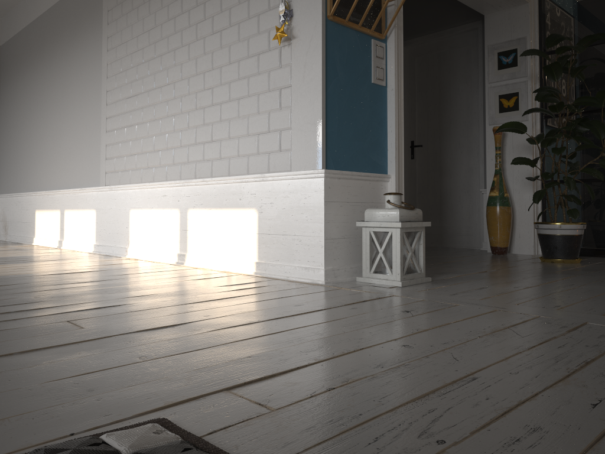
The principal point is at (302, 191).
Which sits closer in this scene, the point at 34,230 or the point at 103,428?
the point at 103,428

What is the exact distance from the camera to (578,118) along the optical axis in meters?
4.05

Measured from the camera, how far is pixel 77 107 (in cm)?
514

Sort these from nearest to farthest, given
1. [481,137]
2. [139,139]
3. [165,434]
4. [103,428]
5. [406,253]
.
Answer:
[165,434] → [103,428] → [406,253] → [139,139] → [481,137]

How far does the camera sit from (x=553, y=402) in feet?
3.40

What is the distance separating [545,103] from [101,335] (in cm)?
432

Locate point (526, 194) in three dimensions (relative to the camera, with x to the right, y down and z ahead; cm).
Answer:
(198, 3, 461)

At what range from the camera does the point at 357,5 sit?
9.72 feet

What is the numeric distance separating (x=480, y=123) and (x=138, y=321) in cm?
432

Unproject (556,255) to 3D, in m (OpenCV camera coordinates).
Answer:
(1.87, 0.47, 3.83)

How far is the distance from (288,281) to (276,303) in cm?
67

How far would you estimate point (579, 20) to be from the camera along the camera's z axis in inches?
176

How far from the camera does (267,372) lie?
1220 millimetres

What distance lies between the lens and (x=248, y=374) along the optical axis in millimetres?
1202

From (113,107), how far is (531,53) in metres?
3.46

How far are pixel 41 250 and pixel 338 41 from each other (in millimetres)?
3755

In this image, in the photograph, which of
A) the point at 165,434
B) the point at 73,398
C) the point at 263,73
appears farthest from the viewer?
the point at 263,73

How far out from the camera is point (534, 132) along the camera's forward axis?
4621 millimetres

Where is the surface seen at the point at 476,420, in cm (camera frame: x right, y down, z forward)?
(31, 41, 95)

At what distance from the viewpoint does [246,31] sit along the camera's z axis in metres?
3.21

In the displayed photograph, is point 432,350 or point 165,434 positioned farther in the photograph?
point 432,350

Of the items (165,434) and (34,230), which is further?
(34,230)

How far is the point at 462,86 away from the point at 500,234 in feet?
5.87
